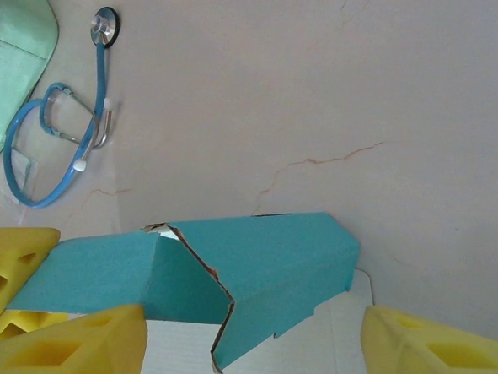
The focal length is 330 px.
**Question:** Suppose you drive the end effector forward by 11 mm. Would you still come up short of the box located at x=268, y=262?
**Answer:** Yes

